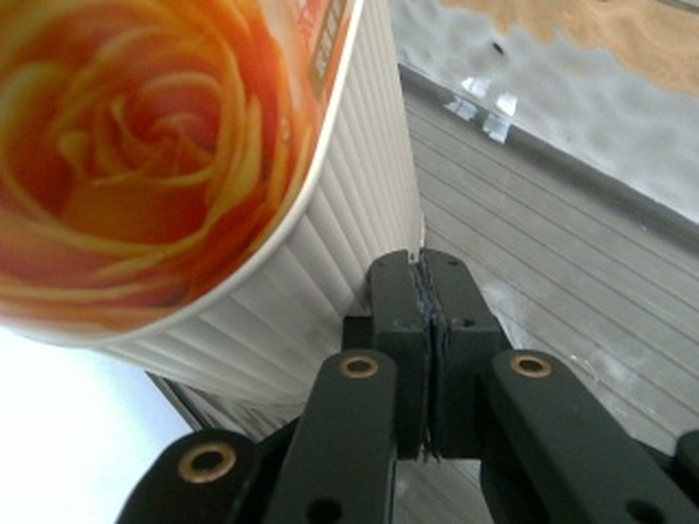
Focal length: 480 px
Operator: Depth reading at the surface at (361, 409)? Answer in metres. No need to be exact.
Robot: 0.06 metres
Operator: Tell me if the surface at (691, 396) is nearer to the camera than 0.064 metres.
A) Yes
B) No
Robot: B
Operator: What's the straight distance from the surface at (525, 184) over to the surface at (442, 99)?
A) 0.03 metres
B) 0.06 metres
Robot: B
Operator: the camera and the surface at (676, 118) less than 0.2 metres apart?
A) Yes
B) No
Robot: A
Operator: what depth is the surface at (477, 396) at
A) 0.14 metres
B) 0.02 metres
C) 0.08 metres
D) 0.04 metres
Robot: C
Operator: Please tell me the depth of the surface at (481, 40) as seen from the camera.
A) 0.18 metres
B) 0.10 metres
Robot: A
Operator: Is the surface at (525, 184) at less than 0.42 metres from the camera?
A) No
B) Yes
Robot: B
